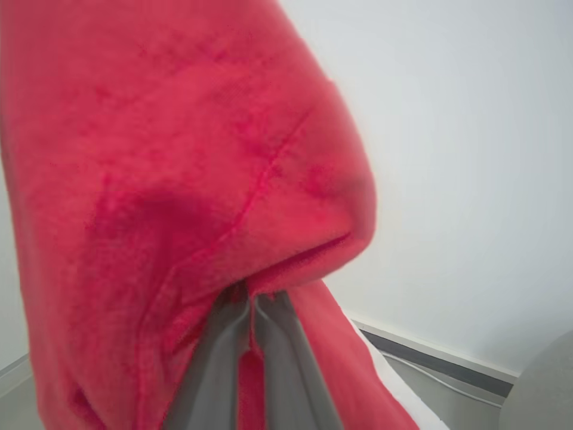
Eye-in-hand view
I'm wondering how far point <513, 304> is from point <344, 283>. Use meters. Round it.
Around 0.34m
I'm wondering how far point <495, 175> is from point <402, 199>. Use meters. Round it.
Around 0.15m
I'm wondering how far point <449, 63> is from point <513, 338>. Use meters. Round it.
Around 0.53m
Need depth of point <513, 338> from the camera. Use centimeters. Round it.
Around 61cm
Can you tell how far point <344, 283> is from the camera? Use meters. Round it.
Around 0.77m
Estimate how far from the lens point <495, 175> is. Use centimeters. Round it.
Around 54cm
